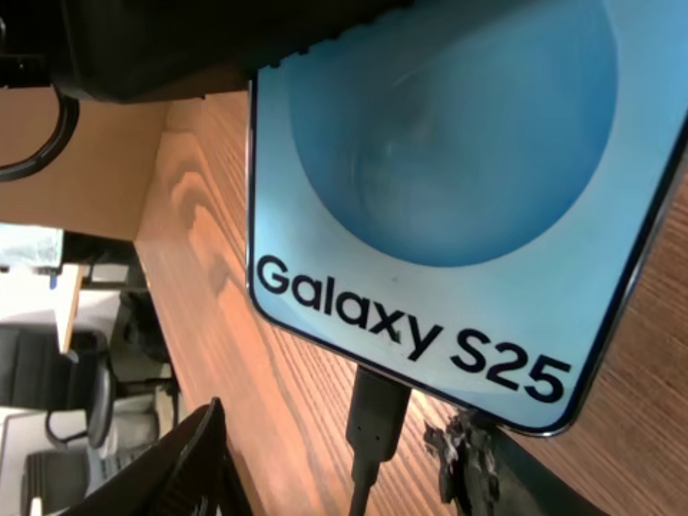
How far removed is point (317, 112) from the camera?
0.267 feet

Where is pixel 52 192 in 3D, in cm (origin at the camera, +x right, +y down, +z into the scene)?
(-40.2, -9.0, 63.4)

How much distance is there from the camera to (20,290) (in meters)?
2.227

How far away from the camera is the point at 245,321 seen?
414 mm

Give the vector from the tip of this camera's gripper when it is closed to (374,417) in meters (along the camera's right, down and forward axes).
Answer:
(0.008, 0.000, 0.007)

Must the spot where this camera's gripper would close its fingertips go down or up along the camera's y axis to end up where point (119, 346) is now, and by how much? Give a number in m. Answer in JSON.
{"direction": "down", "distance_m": 0.410}

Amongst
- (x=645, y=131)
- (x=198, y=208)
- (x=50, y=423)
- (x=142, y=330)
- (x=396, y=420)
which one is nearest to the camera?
(x=645, y=131)

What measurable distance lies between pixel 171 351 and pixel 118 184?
272 millimetres

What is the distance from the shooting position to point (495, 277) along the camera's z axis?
0.074m

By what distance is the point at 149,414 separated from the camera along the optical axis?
100.65 inches

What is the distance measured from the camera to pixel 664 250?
0.164 metres

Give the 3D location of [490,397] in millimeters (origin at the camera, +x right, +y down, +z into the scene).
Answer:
(26, 24, 81)

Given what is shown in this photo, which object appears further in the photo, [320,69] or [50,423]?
[50,423]

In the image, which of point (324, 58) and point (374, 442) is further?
point (374, 442)

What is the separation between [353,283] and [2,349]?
2.663 m

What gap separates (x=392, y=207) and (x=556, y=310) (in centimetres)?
3.1

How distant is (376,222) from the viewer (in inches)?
3.23

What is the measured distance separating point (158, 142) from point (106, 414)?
199.3 cm

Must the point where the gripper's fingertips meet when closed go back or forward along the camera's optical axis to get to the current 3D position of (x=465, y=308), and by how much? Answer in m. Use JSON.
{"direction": "back", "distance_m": 0.017}

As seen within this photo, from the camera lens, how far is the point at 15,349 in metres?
2.183

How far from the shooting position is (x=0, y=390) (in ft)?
7.197

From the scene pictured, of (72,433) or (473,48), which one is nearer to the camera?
(473,48)

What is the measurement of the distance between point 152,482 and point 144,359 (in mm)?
2575

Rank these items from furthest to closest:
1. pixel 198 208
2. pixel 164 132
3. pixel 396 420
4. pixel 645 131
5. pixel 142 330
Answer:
1. pixel 142 330
2. pixel 164 132
3. pixel 198 208
4. pixel 396 420
5. pixel 645 131

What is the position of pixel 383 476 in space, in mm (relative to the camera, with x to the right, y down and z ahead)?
(22, 125, 264)

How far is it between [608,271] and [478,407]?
0.109 feet

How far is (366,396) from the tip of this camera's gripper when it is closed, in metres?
0.010
